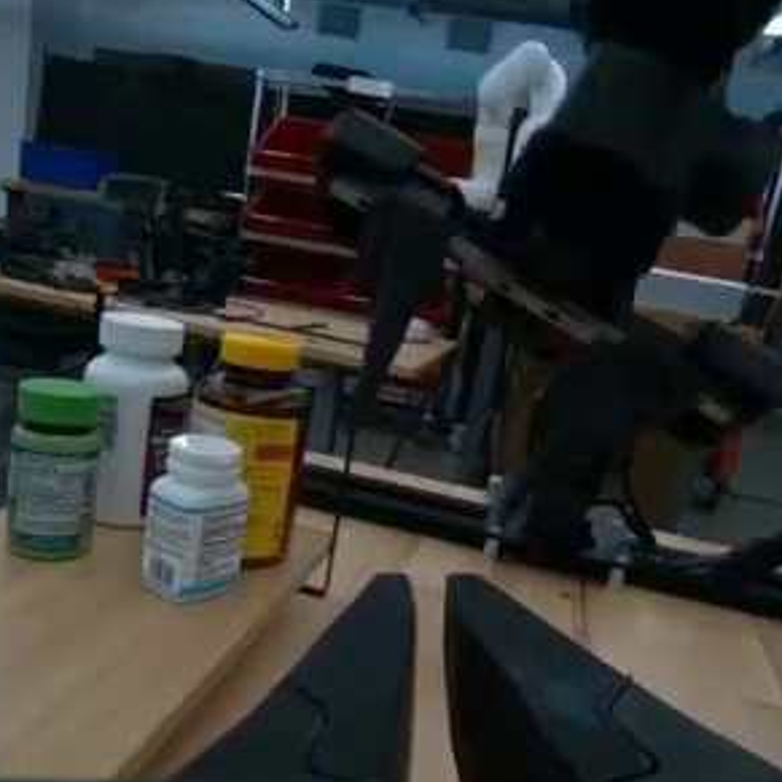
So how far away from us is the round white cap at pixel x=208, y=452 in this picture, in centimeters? 45.2 cm
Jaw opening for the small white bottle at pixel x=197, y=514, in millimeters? 51 mm
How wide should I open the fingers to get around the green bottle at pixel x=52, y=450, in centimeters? 4.6 cm
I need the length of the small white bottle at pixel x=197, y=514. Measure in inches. 3.5 in
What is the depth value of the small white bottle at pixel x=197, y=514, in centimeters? 45.2 cm
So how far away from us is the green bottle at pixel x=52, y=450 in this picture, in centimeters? 46.9 cm
